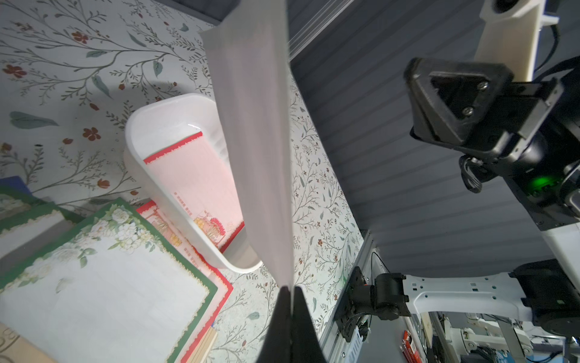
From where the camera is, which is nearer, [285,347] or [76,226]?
[285,347]

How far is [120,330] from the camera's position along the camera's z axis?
20.1cm

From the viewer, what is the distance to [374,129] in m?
0.711

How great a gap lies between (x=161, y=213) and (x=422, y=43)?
2.490ft

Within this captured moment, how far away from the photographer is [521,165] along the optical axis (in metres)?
0.177

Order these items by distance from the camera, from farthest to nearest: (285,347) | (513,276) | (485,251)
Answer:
1. (485,251)
2. (513,276)
3. (285,347)

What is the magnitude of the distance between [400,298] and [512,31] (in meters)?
0.467

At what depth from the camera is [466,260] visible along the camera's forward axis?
67.3 cm

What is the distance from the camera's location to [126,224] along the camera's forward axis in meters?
0.230

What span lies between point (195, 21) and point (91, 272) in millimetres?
478

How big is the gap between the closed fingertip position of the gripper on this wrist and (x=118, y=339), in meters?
0.219

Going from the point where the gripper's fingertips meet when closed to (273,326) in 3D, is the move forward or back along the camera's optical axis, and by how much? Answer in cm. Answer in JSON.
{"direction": "back", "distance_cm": 2.5}

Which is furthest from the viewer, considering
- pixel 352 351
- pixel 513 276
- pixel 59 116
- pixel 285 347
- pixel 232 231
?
pixel 352 351

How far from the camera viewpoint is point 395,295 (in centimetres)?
46.5

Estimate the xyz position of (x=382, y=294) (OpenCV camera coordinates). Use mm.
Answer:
(219, 251, 481)

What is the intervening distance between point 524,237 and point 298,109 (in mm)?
754

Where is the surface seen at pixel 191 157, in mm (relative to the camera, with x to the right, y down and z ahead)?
(-162, -37, 335)

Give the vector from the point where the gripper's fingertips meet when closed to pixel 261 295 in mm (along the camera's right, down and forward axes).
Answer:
(-49, 137, 259)

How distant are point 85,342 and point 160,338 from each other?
0.212 feet

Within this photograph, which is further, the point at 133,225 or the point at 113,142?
the point at 113,142

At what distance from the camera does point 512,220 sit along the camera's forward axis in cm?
58.5

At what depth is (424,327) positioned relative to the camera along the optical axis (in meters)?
0.896

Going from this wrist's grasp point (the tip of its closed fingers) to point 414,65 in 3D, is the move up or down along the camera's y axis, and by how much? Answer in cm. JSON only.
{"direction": "up", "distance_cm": 13.5}

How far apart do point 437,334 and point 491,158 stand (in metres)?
1.215

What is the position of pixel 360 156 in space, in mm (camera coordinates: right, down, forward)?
(266, -86, 758)

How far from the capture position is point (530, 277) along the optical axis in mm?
360

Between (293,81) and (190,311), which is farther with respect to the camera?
(293,81)
